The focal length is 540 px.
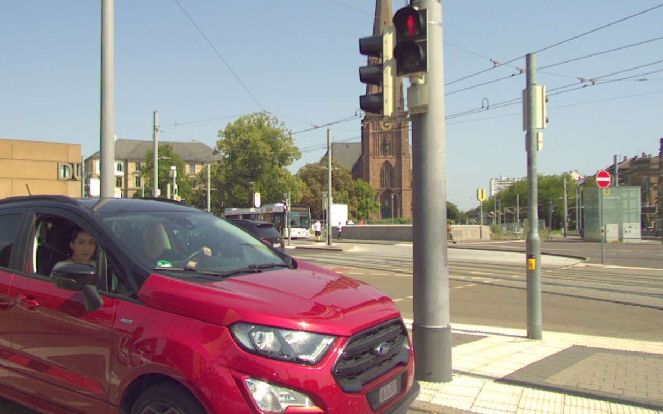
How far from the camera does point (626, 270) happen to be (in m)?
17.9

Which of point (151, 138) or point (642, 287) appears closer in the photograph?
point (642, 287)

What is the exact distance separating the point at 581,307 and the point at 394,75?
6634 mm

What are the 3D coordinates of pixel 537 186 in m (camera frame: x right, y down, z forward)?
(2.50, -0.24, 7.17)

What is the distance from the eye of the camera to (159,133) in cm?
2768

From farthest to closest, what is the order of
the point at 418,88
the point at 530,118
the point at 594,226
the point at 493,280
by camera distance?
the point at 594,226 > the point at 493,280 > the point at 530,118 > the point at 418,88

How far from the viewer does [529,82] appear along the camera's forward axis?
7.35 m

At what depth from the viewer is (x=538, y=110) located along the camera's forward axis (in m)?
7.23

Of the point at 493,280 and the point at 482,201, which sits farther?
the point at 482,201

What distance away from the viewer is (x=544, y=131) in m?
7.36

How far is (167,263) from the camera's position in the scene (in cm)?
447

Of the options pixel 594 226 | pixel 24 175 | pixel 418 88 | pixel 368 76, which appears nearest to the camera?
pixel 418 88

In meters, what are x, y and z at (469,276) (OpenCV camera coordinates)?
(3.75, 1.87, 15.83)

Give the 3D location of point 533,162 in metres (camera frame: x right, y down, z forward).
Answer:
(2.46, -0.54, 7.21)

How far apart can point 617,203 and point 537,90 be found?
42222 millimetres

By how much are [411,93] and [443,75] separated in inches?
12.0

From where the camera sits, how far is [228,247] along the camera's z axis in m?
4.24

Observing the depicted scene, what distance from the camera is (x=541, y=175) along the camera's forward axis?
7.16 m

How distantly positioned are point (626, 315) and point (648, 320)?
1.67 ft

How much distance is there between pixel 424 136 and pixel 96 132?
647 centimetres

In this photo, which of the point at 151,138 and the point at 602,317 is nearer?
the point at 602,317

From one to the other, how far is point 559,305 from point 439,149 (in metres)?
6.46

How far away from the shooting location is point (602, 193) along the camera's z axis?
45202 mm
